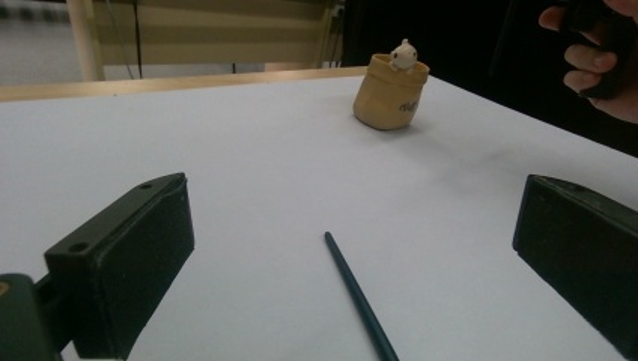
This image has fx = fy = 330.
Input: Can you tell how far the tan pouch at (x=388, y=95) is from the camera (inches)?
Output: 15.1 inches.
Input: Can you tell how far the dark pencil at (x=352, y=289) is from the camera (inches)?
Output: 7.6 inches.
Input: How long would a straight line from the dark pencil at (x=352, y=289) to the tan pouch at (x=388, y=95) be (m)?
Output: 0.259 meters.
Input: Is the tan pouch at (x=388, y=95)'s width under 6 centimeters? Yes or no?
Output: No.
